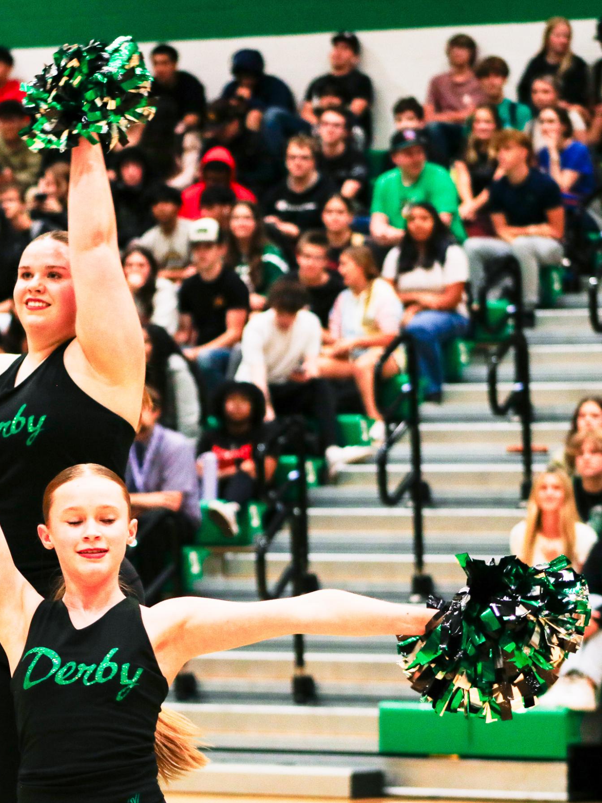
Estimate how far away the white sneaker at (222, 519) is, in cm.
1521.1
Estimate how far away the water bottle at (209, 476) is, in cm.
1548.4
